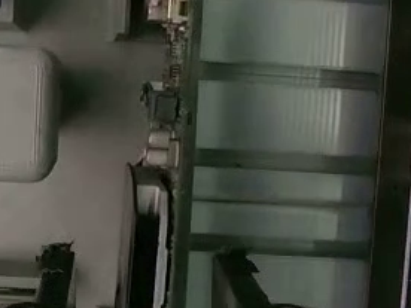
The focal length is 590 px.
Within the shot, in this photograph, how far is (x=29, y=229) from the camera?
25.8 centimetres

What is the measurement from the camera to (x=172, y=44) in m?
0.203

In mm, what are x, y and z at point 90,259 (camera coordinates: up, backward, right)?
(-48, -265, -52)

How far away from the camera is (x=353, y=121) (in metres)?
0.280

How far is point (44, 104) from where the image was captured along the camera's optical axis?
0.387ft

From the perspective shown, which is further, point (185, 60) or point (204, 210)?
point (204, 210)

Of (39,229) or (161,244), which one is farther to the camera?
(39,229)

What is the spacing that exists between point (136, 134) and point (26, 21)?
69 mm

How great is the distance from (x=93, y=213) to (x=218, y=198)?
0.058 metres

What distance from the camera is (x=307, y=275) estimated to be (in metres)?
0.286

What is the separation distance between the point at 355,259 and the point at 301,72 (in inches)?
3.54

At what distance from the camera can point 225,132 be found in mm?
272

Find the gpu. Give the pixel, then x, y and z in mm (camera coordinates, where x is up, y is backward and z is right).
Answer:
(146,207), at (-17, -190, -19)

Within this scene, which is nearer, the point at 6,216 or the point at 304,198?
the point at 6,216

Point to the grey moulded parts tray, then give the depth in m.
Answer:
(85,112), 0.256 m

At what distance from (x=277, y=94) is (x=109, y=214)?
3.69 inches

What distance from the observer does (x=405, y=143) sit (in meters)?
0.271

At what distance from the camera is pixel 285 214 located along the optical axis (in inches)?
11.07

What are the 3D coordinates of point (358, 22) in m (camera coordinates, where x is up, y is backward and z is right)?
(0.060, -0.274, 0.068)
